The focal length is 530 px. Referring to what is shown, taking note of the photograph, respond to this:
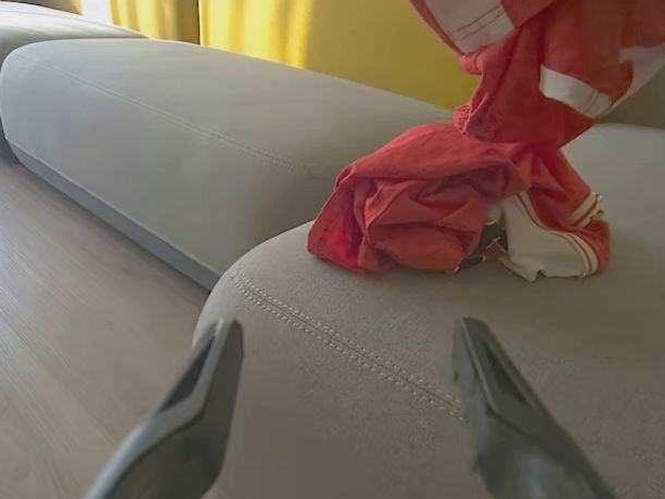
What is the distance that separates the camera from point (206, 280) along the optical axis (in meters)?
1.00

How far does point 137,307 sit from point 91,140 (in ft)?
1.22

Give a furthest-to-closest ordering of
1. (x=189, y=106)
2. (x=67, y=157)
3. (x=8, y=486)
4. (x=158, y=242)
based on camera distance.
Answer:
(x=67, y=157), (x=158, y=242), (x=189, y=106), (x=8, y=486)

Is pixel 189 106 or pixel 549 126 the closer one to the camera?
pixel 549 126

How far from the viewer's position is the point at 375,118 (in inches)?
35.80

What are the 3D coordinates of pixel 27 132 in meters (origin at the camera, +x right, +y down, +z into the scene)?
(-0.747, -0.285, 1.337)

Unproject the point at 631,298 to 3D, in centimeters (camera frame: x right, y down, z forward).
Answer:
(23.7, 3.9, 40.5)

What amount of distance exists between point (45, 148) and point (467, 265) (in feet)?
3.89

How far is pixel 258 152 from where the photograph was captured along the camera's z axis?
2.620ft

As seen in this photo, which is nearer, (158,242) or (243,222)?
(243,222)

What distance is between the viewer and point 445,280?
42.2 cm

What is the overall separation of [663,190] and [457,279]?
1.356ft

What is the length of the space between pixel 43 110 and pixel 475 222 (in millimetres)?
1177

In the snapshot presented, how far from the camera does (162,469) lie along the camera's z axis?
0.07 meters

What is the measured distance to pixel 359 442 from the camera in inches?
14.56

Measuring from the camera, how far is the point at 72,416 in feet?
2.48

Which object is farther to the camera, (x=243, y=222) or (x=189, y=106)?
(x=189, y=106)

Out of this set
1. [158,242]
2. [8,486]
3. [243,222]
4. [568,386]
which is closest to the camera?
[568,386]

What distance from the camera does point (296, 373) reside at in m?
0.41

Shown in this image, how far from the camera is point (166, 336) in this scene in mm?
929

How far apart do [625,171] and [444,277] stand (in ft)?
1.49

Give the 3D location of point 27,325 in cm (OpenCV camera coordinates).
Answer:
(-52.8, 13.3, 93.3)

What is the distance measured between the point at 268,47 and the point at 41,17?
761 millimetres
